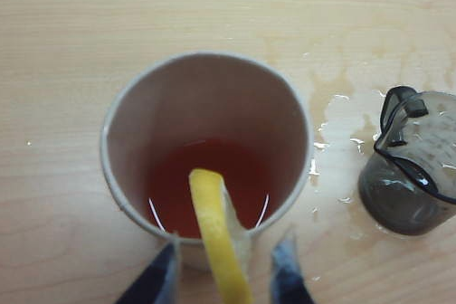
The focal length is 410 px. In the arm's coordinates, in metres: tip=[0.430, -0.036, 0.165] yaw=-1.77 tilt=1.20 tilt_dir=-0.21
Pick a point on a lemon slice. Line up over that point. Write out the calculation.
Lemon slice: pixel (224, 236)
Spot straight below the gripper: (224, 279)
Gap right in the image ≈ -0.001 m
Gap up in the image ≈ 0.010 m
Image right, in the arm's axes = (cos(yaw), sin(yaw)) = (cos(-1.77), sin(-1.77)) = (-0.198, -0.980)
Image up, in the arm's axes = (-sin(yaw), cos(yaw)) = (0.980, -0.198)
Move = gap right * image right + gap up * image up = -0.001 * (-0.198, -0.980) + 0.010 * (0.980, -0.198) = (0.010, -0.001) m
New position = tip + move = (0.430, -0.036) + (0.010, -0.001) = (0.440, -0.037) m
Length of the move = sqrt(0.010^2 + (-0.001)^2) = 0.010 m
Lined up before the move (within 0.02 m)? 0.010 < 0.02, so yes
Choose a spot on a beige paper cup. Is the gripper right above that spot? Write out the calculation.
Beige paper cup: pixel (194, 96)
Spot straight below the gripper: (224, 279)
Gap right in the image ≈ -0.020 m
Gap up in the image ≈ 0.082 m
Image right, in the arm's axes = (cos(yaw), sin(yaw)) = (cos(-1.77), sin(-1.77)) = (-0.198, -0.980)
Image up, in the arm's axes = (-sin(yaw), cos(yaw)) = (0.980, -0.198)
Move = gap right * image right + gap up * image up = -0.020 * (-0.198, -0.980) + 0.082 * (0.980, -0.198) = (0.084, 0.003) m
New position = tip + move = (0.430, -0.036) + (0.084, 0.003) = (0.514, -0.033) m
Length of the move = sqrt(0.084^2 + 0.003^2) = 0.084 m
Lined up (within 0.02 m)? 0.084 >= 0.02, so no
